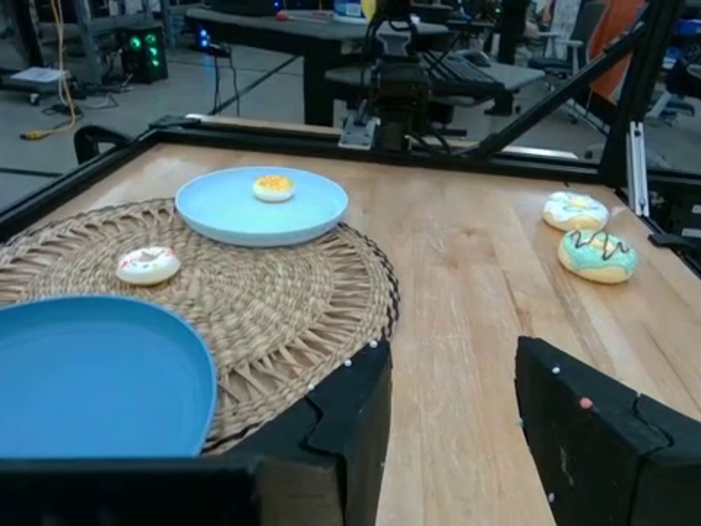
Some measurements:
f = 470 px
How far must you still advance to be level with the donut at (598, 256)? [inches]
14.4 inches
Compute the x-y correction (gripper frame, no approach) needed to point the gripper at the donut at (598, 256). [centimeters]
right by 18.7 centimeters, down by 9.9 centimeters
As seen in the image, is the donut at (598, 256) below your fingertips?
no
